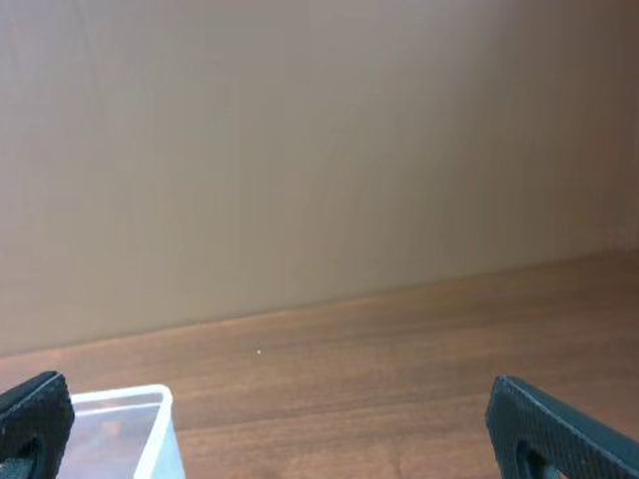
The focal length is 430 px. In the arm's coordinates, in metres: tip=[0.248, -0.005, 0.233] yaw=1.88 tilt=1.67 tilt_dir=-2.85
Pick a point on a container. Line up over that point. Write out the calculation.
Container: pixel (123, 445)
Spot straight below the gripper: below the picture
Gap right in the picture ≈ -0.178 m
Gap up in the picture ≈ 0.221 m
Picture right, in the arm's axes = (cos(yaw), sin(yaw)) = (cos(1.88), sin(1.88)) = (-0.304, 0.953)
Picture up, in the arm's axes = (-sin(yaw), cos(yaw)) = (-0.953, -0.304)
Move = gap right × picture right + gap up × picture up = -0.178 × (-0.304, 0.953) + 0.221 × (-0.953, -0.304) = (-0.157, -0.237) m
Target = tip + move = (0.248, -0.005) + (-0.157, -0.237) = (0.091, -0.242) m
Distance to move = √((-0.157)² + (-0.237)²) = 0.284 m
Lined up before the move (within 0.02 m)? 0.284 ≥ 0.02, so no
